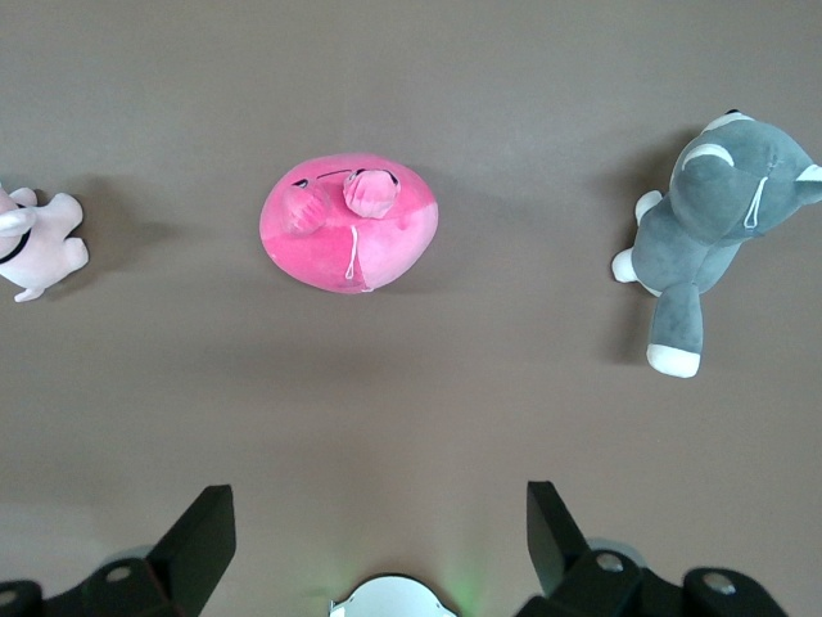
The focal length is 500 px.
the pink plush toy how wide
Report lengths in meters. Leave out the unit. 0.166
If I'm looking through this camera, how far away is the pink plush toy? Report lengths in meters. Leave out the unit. 0.462
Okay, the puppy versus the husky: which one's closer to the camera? husky
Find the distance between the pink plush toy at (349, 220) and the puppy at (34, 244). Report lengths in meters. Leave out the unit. 0.388
